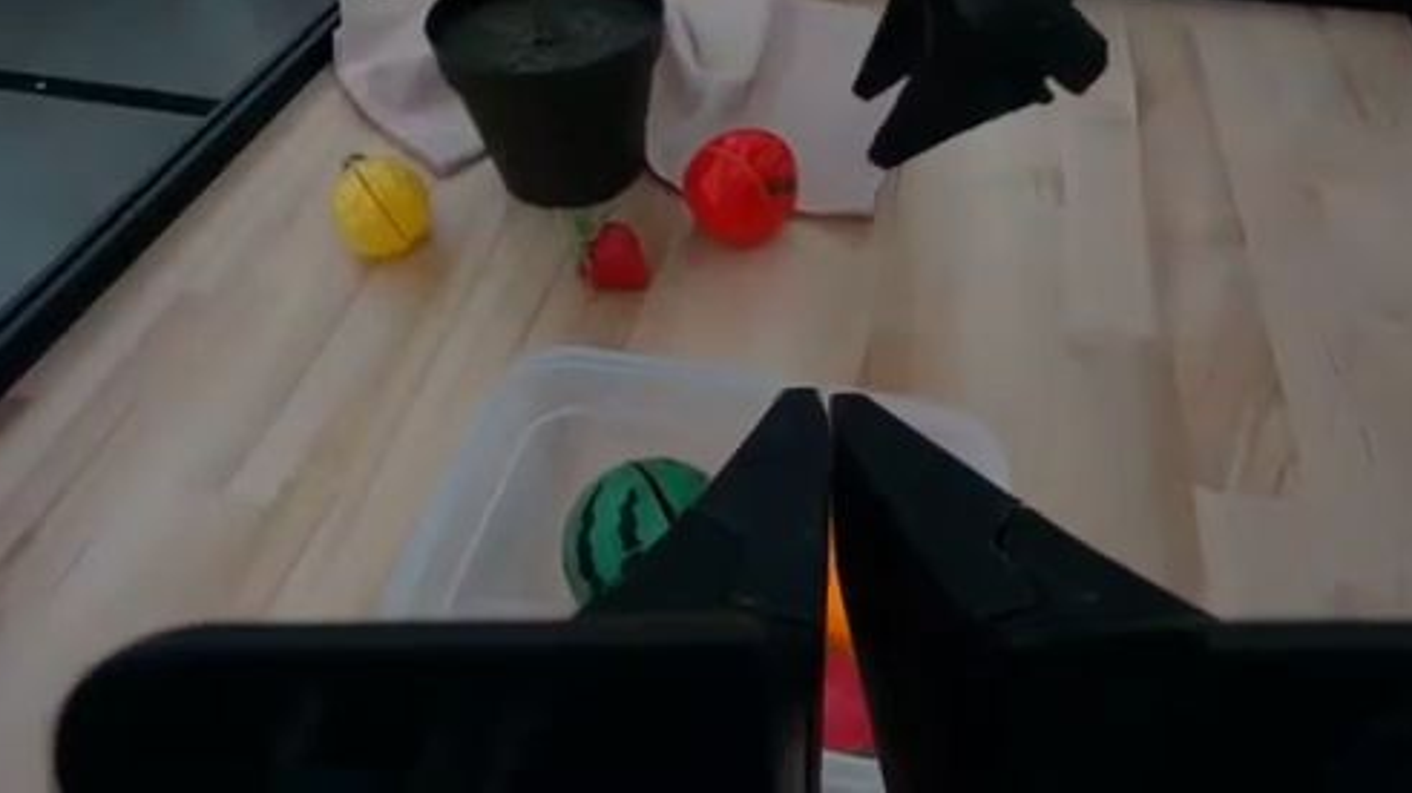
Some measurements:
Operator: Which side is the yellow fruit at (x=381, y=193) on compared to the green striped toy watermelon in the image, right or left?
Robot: Left.
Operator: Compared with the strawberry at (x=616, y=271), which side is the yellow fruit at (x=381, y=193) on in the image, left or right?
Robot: Left.
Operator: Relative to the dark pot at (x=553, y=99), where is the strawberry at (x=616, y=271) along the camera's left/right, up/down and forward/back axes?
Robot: Right: 29mm, down: 83mm, forward: 11mm.
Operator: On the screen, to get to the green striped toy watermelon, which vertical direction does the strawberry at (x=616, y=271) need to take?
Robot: Down.
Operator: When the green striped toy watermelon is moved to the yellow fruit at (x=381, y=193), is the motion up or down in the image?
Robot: Up.
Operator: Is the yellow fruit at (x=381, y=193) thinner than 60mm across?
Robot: Yes.
